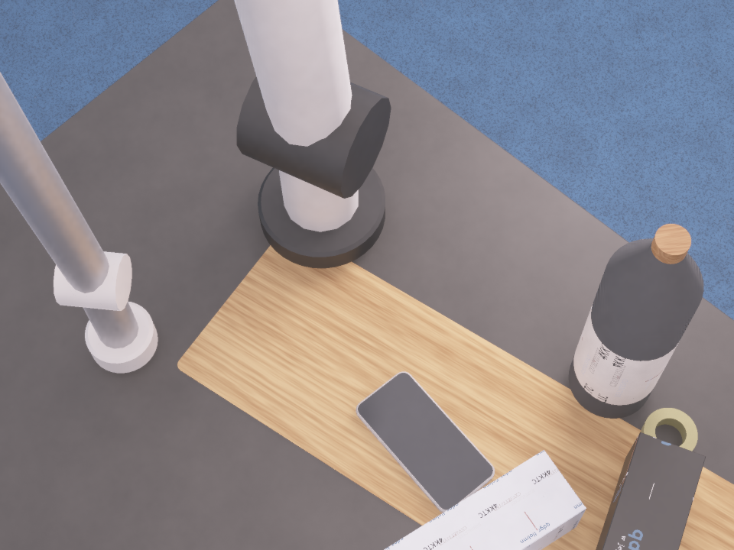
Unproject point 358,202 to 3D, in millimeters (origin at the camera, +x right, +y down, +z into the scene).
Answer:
(-9, -81, 1319)

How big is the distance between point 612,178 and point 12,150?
162.7 centimetres

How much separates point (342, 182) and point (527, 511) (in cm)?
36.4

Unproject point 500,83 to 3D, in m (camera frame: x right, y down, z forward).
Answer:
(0.275, -0.394, 2.420)

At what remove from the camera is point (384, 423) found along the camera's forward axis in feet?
4.03

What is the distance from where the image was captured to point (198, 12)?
2516 millimetres

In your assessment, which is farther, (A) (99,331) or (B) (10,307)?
(B) (10,307)

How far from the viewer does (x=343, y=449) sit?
4.014 ft

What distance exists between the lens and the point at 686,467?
1127 mm

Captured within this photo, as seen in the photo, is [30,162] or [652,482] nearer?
[30,162]

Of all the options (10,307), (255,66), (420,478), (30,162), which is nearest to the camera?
(30,162)

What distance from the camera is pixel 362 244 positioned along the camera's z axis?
1301 mm

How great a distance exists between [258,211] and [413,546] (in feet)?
1.39

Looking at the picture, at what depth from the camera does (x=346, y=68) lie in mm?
1093

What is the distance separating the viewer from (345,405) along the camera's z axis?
4.088 feet

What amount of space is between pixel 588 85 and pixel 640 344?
1.44 metres

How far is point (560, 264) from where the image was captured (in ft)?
4.33

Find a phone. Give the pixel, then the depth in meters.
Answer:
(425, 441), 1.217 meters
